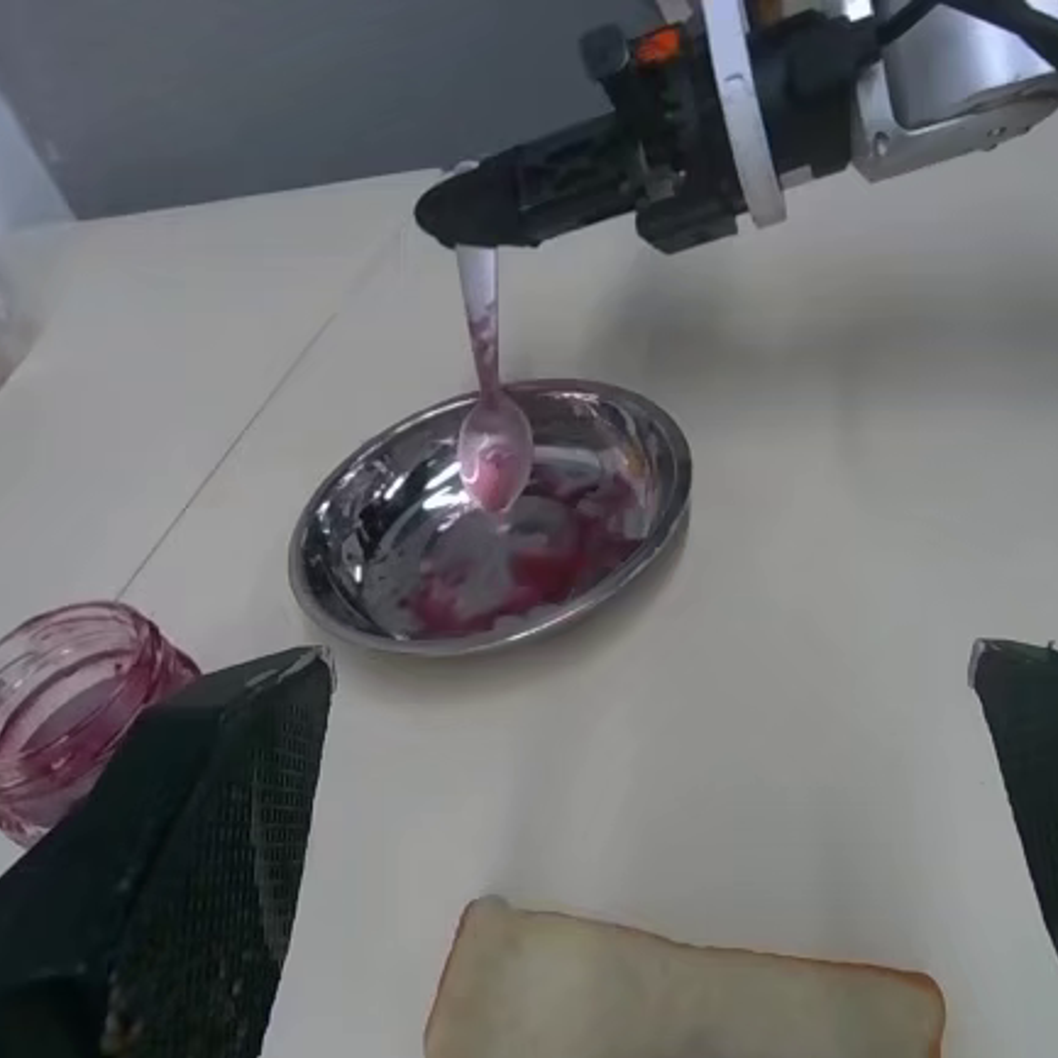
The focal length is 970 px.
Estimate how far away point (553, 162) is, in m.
0.297
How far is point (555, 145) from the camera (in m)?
0.299
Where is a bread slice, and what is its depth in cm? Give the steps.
Location: (590, 1044)
Endpoints: (426, 1034), (941, 1034)
Apparent size = 941 - 426 = 515 px
Actual size ~ 11.0 cm
Depth = focal length * actual size / apparent size = 970 * 11.0 / 515 = 20.7 cm
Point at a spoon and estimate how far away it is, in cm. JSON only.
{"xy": [497, 433], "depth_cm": 36.5}
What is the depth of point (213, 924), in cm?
7.0
